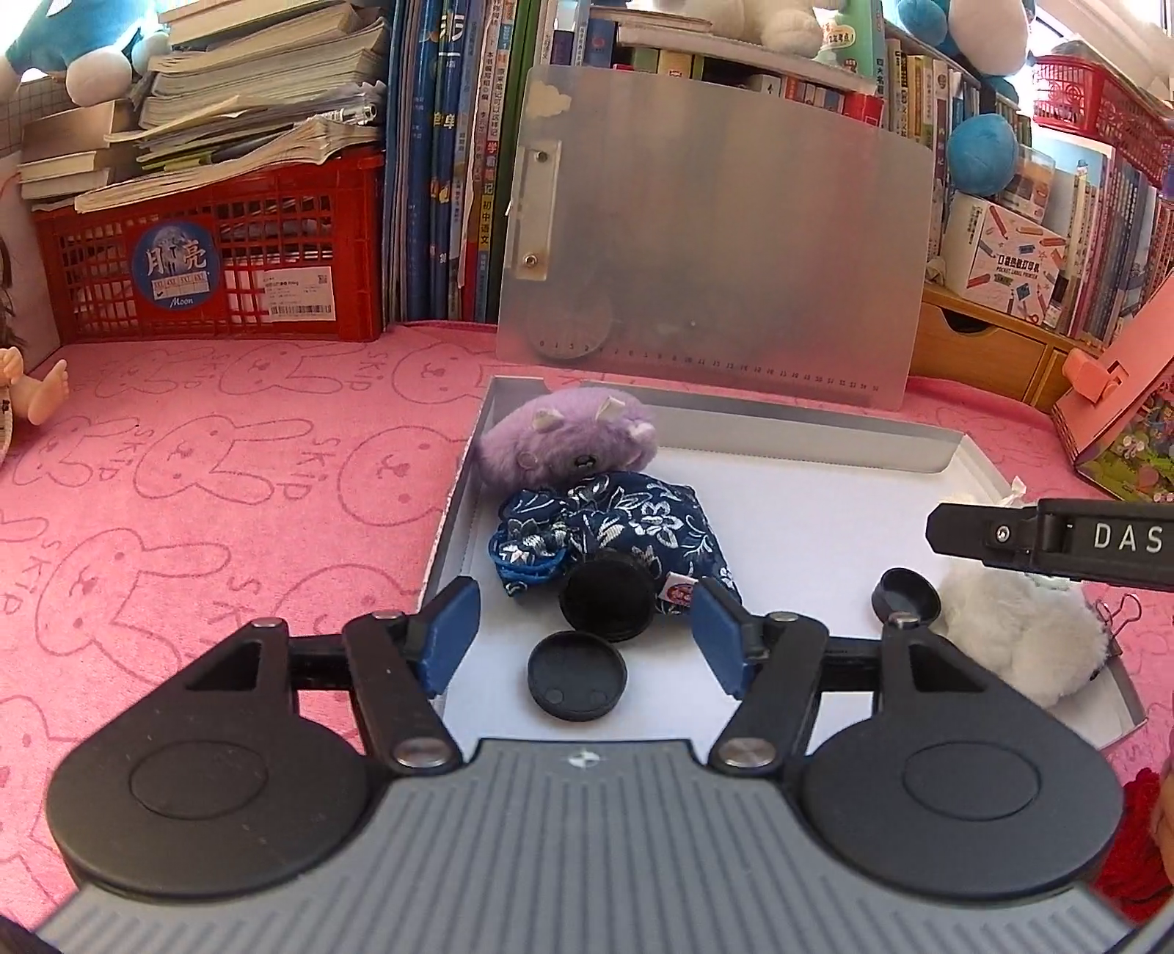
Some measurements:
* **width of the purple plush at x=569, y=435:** 4 centimetres
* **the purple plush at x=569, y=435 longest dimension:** 7 centimetres
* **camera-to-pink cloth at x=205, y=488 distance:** 23 centimetres
